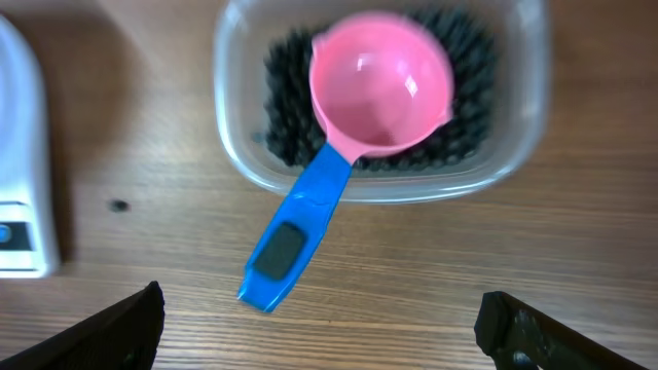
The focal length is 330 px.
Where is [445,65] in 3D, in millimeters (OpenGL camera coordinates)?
(67, 67, -186)

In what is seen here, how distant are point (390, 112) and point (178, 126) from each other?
16.3 centimetres

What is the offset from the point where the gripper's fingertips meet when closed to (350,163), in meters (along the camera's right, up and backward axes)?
(0.012, 0.045, -0.069)

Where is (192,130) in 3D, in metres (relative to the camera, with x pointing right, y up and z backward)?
(-0.101, 0.042, -0.254)

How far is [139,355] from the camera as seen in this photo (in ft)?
0.276

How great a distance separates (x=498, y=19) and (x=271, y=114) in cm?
13.3

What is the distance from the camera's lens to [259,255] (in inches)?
6.05

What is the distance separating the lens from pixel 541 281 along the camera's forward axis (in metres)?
0.229

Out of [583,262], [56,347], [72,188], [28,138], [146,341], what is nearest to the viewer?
[56,347]

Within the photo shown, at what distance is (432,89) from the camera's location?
182mm

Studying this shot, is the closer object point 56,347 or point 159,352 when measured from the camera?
point 56,347

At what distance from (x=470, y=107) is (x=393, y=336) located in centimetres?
16.8

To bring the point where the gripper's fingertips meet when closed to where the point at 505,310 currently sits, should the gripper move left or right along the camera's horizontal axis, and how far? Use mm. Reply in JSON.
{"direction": "right", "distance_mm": 47}

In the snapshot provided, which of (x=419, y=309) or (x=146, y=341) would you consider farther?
(x=419, y=309)

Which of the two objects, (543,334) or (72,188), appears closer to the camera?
(543,334)

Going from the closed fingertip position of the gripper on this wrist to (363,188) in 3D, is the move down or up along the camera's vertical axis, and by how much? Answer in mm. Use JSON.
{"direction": "up", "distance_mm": 33}

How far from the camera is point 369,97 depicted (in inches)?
7.73

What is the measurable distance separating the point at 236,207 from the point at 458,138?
162mm

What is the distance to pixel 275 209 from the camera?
24.9cm

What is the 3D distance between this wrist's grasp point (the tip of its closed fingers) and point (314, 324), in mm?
170

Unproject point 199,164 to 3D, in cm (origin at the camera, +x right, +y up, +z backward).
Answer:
(-9.6, 1.5, -25.5)

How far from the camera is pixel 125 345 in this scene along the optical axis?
3.09 inches

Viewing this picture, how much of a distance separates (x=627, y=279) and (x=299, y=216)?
231 mm

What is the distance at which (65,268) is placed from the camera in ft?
0.894

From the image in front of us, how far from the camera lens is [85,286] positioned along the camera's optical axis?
0.271 m

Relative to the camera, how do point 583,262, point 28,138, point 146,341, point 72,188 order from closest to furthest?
1. point 146,341
2. point 583,262
3. point 28,138
4. point 72,188

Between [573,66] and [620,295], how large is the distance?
6.23 inches
